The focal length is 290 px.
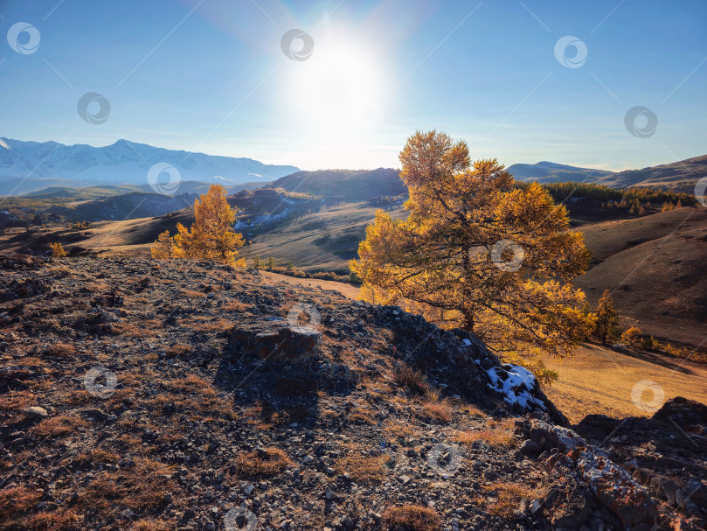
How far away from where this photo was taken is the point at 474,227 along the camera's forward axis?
15266 millimetres

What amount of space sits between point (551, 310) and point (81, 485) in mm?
17972

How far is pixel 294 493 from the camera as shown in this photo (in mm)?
5655

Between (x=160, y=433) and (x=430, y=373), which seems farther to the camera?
(x=430, y=373)

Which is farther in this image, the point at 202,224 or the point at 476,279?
the point at 202,224

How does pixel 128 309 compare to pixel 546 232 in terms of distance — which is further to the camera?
pixel 546 232

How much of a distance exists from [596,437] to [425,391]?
19.0 ft

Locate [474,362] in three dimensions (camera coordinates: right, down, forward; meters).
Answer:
(5.26, 4.22, 12.78)

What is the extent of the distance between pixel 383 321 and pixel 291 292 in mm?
5653

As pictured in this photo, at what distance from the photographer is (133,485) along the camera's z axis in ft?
17.6

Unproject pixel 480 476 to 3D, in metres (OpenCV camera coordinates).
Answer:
(2.67, 4.43, 6.19)

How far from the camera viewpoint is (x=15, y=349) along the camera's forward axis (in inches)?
332

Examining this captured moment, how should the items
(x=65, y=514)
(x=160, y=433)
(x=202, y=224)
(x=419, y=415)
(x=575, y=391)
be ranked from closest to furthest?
(x=65, y=514)
(x=160, y=433)
(x=419, y=415)
(x=575, y=391)
(x=202, y=224)

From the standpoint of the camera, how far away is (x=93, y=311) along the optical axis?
1094 centimetres

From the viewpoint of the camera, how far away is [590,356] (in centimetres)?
3686

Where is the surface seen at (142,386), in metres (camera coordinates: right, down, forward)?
(-5.75, 3.29, 8.03)

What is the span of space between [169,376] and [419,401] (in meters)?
7.83

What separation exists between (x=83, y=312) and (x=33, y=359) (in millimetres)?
2886

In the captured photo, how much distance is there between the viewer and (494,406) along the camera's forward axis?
35.2ft

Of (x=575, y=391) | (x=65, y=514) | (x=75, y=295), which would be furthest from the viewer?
(x=575, y=391)

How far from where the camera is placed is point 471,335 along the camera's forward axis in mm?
14446

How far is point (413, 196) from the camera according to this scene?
56.5 ft

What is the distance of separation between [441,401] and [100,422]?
9567 mm
